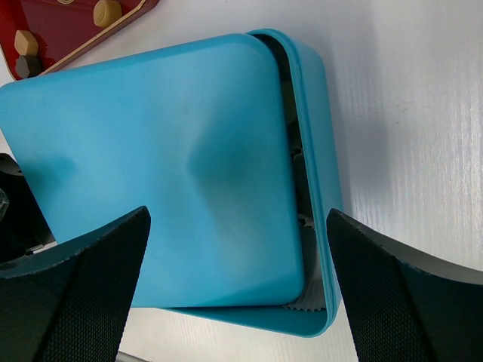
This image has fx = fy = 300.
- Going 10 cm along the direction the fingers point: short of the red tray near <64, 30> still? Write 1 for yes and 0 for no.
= 1
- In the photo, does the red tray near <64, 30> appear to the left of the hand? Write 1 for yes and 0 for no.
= 1
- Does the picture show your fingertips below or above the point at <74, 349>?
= above
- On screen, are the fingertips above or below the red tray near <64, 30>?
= below
